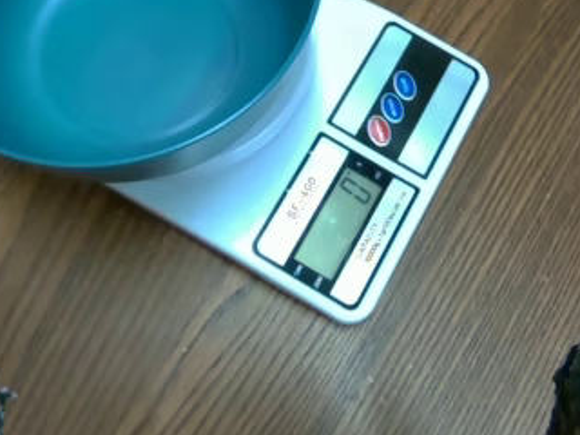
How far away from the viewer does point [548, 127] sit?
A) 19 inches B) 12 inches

B)

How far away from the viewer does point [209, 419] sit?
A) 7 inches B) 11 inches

B)

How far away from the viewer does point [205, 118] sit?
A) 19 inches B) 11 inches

B)

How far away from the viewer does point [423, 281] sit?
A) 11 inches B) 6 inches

A)

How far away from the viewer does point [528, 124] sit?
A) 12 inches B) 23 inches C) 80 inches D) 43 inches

A)

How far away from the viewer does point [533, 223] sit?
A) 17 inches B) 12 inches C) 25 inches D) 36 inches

B)

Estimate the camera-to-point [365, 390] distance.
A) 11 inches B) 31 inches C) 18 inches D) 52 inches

A)

